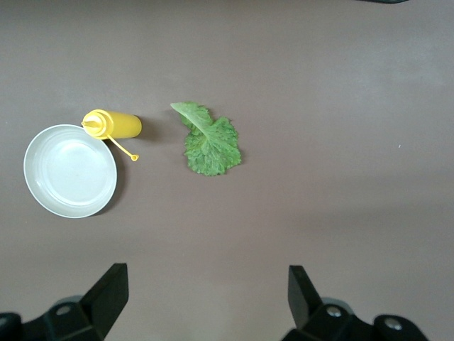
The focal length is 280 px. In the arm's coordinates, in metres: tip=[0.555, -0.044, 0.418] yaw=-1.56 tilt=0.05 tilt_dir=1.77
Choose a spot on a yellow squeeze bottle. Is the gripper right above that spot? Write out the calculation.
Yellow squeeze bottle: pixel (103, 124)
Going straight down, the gripper lands at: (232, 174)
Error right in the picture ≈ -0.195 m
Error up in the picture ≈ 0.100 m
Picture right, in the arm's axes = (cos(yaw), sin(yaw)) = (cos(-1.56), sin(-1.56)) = (0.011, -1.000)
Picture up, in the arm's axes = (-sin(yaw), cos(yaw)) = (1.000, 0.011)
Move = error right * picture right + error up * picture up = -0.195 * (0.011, -1.000) + 0.100 * (1.000, 0.011) = (0.098, 0.196) m
New position = tip + move = (0.555, -0.044) + (0.098, 0.196) = (0.653, 0.152) m
Distance to move = sqrt(0.098^2 + 0.196^2) = 0.219 m
Lined up (within 0.02 m)? 0.219 >= 0.02, so no
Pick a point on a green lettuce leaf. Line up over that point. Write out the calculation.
Green lettuce leaf: pixel (211, 152)
Going straight down, the gripper lands at: (232, 174)
Error right in the picture ≈ -0.040 m
Error up in the picture ≈ 0.048 m
Picture right, in the arm's axes = (cos(yaw), sin(yaw)) = (cos(-1.56), sin(-1.56)) = (0.011, -1.000)
Picture up, in the arm's axes = (-sin(yaw), cos(yaw)) = (1.000, 0.011)
Move = error right * picture right + error up * picture up = -0.040 * (0.011, -1.000) + 0.048 * (1.000, 0.011) = (0.048, 0.041) m
New position = tip + move = (0.555, -0.044) + (0.048, 0.041) = (0.603, -0.003) m
Distance to move = sqrt(0.048^2 + 0.041^2) = 0.063 m
Already lined up (within 0.02 m)? 0.063 >= 0.02, so no
